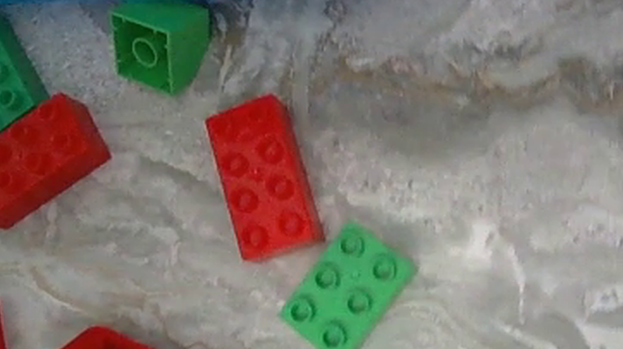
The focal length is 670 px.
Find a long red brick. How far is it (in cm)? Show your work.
Location: (262, 176)
Edge pixels: (242, 103), (285, 252)
Apparent span = √((285 - 242)² + (252 - 103)²) = 155 px
Actual span ≈ 6.5 cm
Depth = focal length · actual span / apparent span = 670 · 6.5 / 155 = 28.1 cm
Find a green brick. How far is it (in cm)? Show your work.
Location: (348, 291)
Edge pixels: (310, 341), (384, 243)
Apparent span = √((384 - 310)² + (341 - 243)²) = 123 px
Actual span ≈ 4.8 cm
Depth = focal length · actual span / apparent span = 670 · 4.8 / 123 = 26.1 cm
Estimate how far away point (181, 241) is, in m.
0.299
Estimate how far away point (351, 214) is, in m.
0.285
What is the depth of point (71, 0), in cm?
32.9
